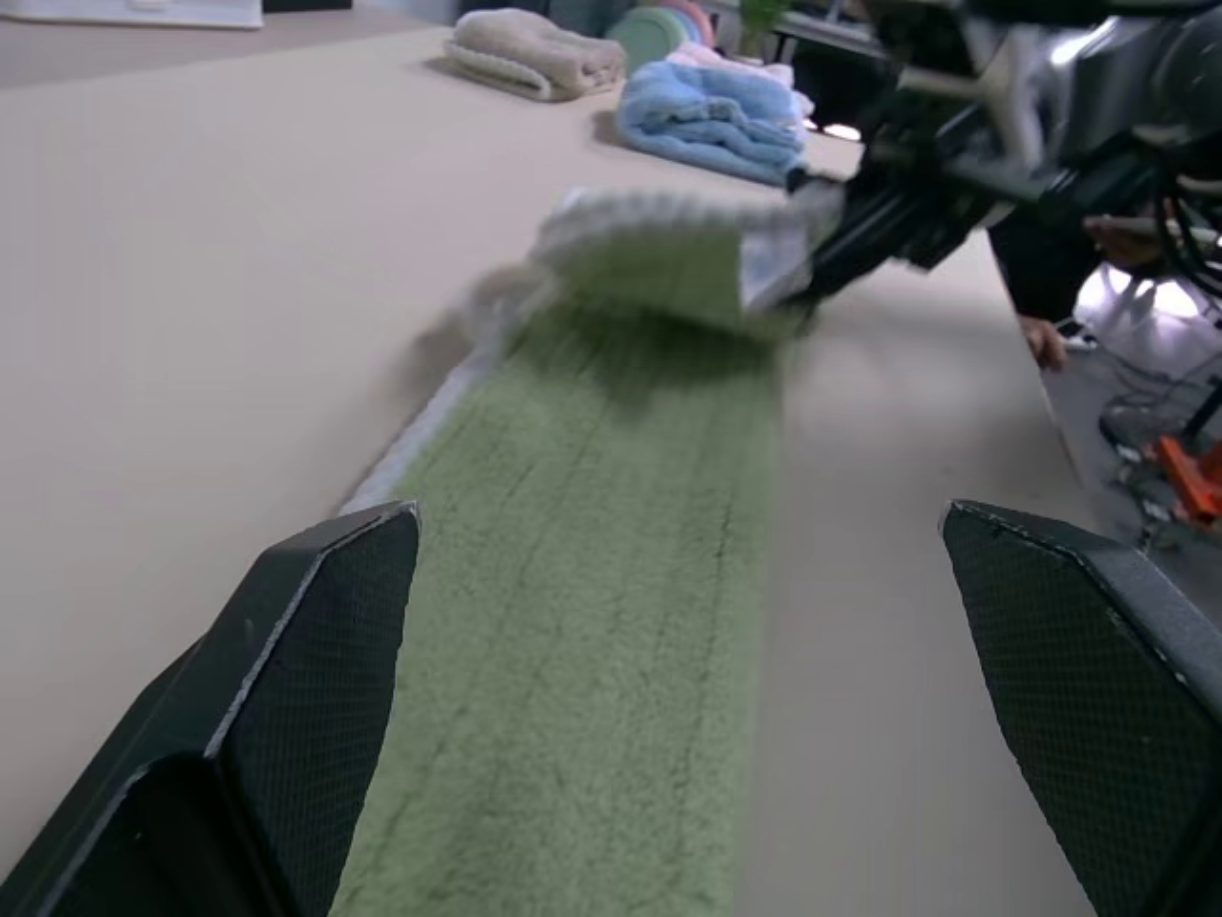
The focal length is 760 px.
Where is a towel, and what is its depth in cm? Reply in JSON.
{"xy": [728, 123], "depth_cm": 58.1}
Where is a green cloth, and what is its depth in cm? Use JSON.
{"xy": [562, 768], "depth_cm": 15.3}
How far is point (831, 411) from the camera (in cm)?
30.1
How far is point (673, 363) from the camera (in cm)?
29.7
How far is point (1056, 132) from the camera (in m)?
0.292
